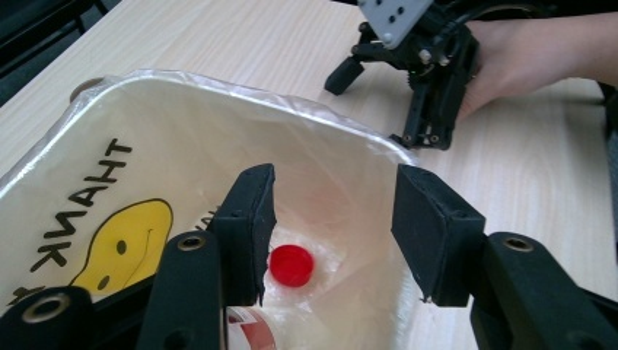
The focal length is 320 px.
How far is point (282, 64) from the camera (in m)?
0.37
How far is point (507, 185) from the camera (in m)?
0.28
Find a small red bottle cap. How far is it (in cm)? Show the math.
Location: (290, 266)
Edges: (291, 245), (291, 286)
Apparent size = 286 − 245 = 41 px
Real size ≈ 2.9 cm
Distance from the camera = focal length × real size ÷ apparent size = 320 × 2.9 ÷ 41 = 22.6 cm
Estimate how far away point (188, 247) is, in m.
0.07
